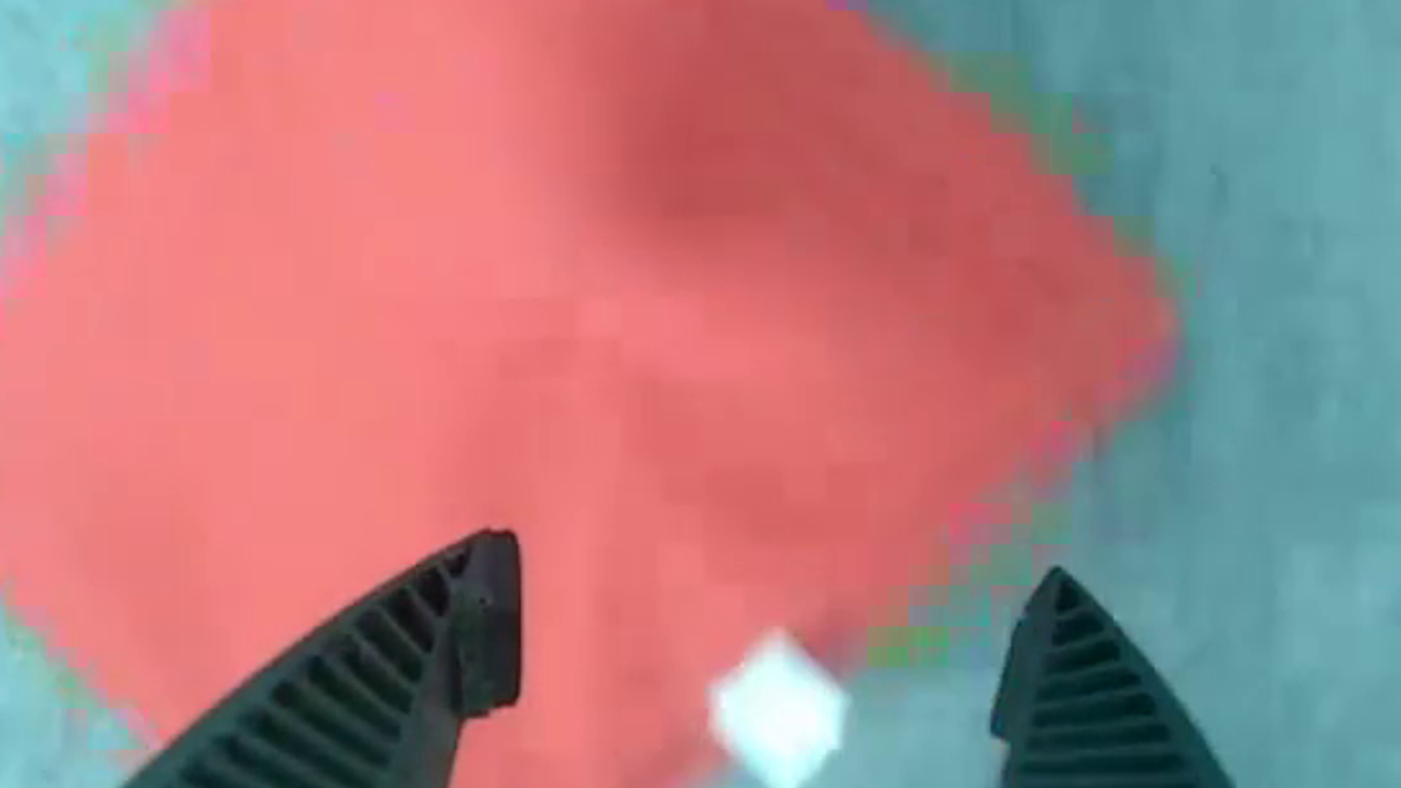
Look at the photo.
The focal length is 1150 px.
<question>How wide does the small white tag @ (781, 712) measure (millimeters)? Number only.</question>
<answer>22</answer>
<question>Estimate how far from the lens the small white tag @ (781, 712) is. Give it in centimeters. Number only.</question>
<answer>20.3</answer>
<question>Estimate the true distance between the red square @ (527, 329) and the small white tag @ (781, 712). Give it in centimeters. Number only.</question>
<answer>8.0</answer>
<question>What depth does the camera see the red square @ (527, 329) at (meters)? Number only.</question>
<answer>0.198</answer>
